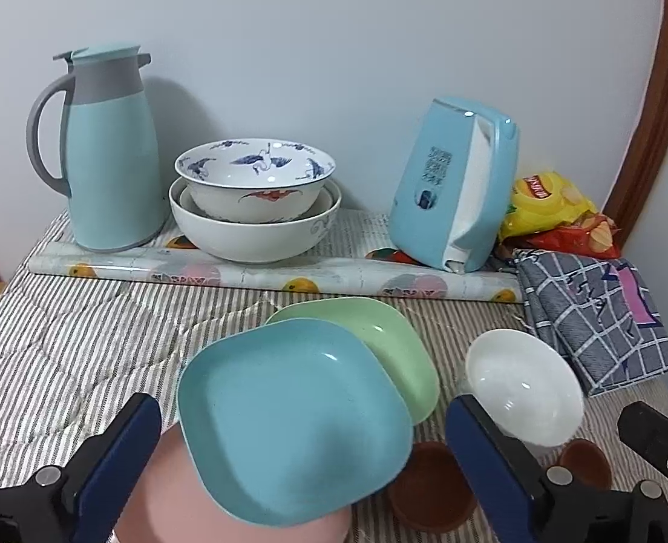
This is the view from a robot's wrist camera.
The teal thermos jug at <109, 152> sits 13.0 inches from the camera.
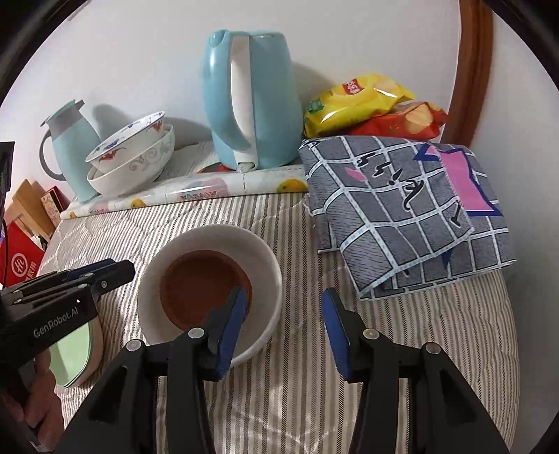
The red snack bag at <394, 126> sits 9.3 inches from the camera.
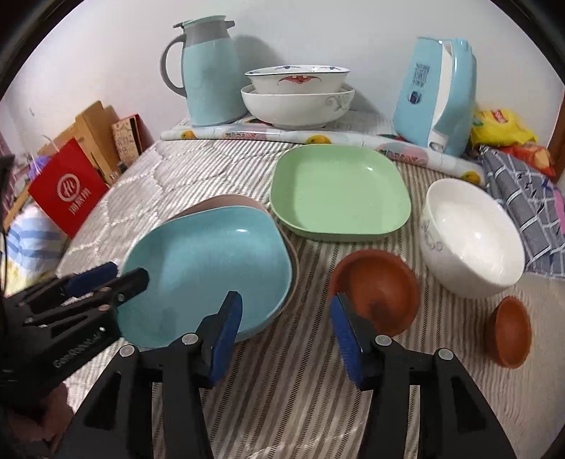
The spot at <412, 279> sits 5.7 inches from the camera.
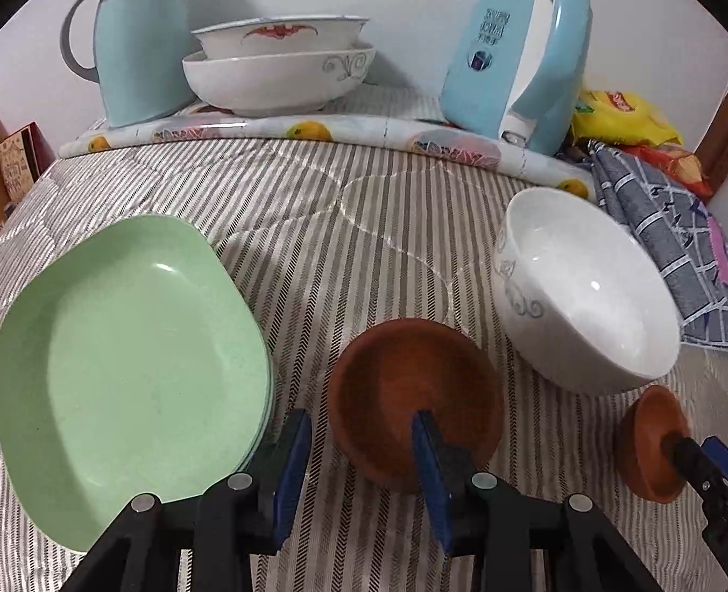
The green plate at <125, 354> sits 5.0 inches from the camera.
